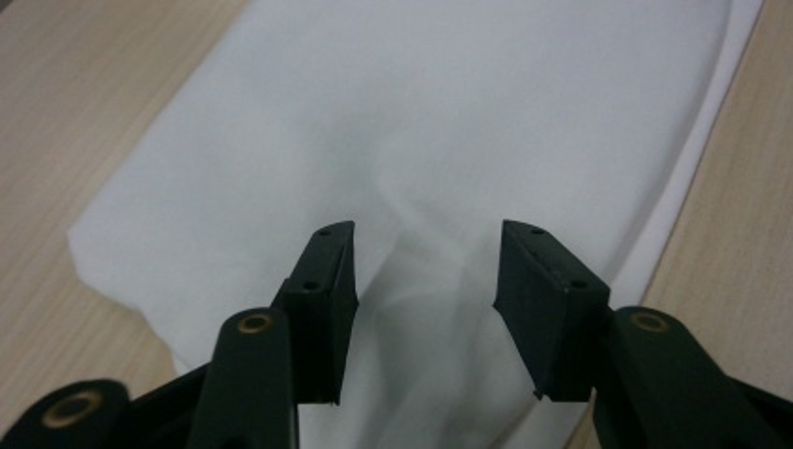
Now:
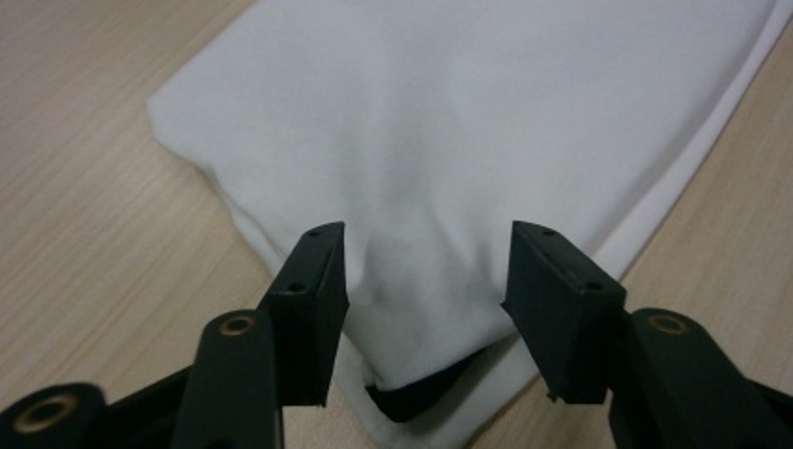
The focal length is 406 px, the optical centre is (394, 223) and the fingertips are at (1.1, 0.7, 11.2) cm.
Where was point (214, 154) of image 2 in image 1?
[141, 291]
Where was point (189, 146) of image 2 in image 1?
[115, 284]
